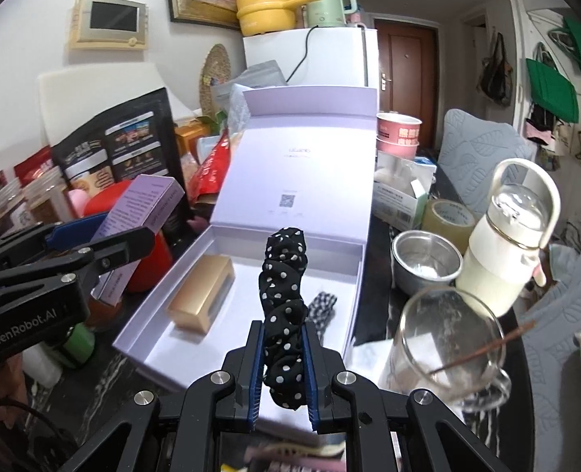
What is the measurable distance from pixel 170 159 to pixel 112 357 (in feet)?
1.01

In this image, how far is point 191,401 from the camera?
0.191 ft

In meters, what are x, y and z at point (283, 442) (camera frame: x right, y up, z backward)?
(-0.005, -0.181, -0.169)

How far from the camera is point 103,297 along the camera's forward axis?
11.8cm

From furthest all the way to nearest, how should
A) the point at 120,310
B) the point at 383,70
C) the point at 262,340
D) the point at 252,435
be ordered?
the point at 383,70, the point at 120,310, the point at 252,435, the point at 262,340

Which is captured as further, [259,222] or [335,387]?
[259,222]

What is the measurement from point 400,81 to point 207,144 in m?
3.53

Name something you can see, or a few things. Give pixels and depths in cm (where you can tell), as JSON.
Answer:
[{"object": "clear glass", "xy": [449, 343]}, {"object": "steel bowl", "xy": [426, 263], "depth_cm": 31.9}, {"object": "dark marbled tabletop", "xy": [95, 376], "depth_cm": 21.3}, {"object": "tape roll", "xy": [447, 219]}, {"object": "black polka-dot scrunchie", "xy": [284, 294], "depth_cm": 12.5}, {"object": "brown door", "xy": [406, 63], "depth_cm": 267.2}]

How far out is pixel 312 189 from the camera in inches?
13.27

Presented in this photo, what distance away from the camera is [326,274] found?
0.33m

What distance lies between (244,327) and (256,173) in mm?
221

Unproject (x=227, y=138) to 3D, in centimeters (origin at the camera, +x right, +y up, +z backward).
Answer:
(-11.2, 17.9, -42.8)

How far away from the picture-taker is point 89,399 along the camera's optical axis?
18.4 cm

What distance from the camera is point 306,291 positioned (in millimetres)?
313

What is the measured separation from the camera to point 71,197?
27.9 cm

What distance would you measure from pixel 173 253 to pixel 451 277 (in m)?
0.42

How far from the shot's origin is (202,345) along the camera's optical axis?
10.07 inches
